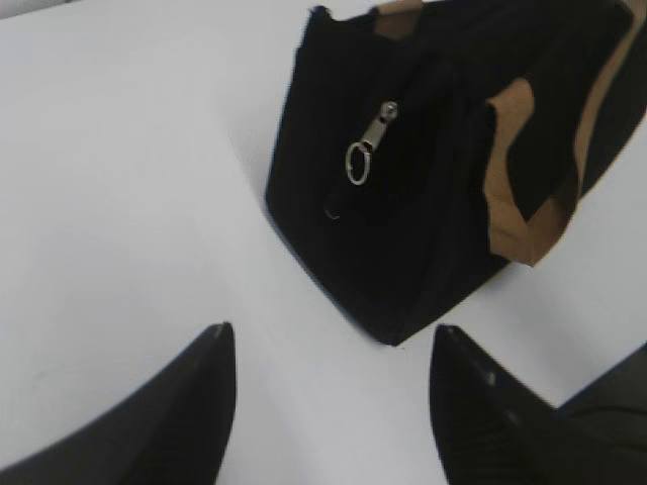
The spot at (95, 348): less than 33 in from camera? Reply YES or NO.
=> YES.
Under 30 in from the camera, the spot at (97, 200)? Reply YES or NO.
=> YES.
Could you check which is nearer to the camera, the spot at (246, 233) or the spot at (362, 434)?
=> spot at (362, 434)
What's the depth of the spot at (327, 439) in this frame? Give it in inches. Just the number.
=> 12.4
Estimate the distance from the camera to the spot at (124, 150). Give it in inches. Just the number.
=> 16.7
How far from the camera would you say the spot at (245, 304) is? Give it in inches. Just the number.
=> 14.0
